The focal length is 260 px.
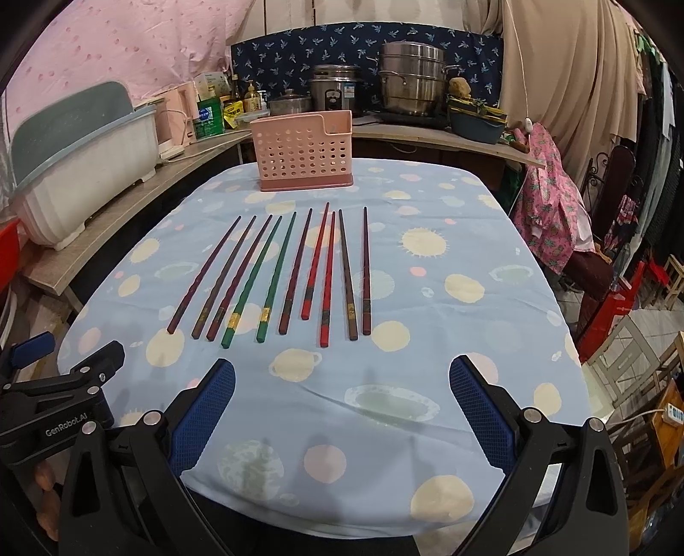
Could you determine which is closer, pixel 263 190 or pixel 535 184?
pixel 263 190

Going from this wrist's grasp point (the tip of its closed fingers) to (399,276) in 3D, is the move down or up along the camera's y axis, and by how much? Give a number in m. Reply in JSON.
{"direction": "up", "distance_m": 0.049}

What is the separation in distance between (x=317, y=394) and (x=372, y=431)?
0.172ft

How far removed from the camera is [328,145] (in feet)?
1.42

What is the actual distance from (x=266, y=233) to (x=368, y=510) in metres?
0.36

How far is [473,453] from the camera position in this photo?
152 millimetres

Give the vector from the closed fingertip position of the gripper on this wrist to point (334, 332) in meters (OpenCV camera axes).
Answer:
(-0.010, 0.006, 0.115)

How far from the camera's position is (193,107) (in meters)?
0.65

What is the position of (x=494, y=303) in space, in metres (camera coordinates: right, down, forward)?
(0.167, 0.018, 0.259)

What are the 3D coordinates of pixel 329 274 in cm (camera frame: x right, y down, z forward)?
(-1.6, -1.5, 29.8)

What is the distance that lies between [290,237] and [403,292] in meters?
0.18

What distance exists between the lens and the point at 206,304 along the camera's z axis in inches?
10.71

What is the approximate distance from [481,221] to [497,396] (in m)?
0.38

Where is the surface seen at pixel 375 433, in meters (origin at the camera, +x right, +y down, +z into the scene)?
(0.024, 0.108, 0.174)

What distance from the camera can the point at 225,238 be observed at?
369 mm

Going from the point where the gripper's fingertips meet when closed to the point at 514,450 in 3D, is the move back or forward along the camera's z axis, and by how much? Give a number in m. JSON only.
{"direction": "back", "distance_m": 0.074}

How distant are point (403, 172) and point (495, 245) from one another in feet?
0.99

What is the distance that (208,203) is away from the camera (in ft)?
1.54

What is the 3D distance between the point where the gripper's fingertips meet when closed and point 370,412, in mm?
85

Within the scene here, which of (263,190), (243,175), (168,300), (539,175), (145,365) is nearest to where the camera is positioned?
(145,365)

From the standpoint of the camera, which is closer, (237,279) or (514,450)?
(514,450)

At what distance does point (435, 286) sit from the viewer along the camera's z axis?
0.927 ft

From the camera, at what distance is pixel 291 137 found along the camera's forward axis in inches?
16.45

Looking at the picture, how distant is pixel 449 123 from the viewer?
0.85 m

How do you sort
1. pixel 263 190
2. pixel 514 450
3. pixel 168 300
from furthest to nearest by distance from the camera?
pixel 263 190
pixel 168 300
pixel 514 450

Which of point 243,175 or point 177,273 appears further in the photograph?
point 243,175

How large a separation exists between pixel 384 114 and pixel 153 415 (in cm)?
110.9
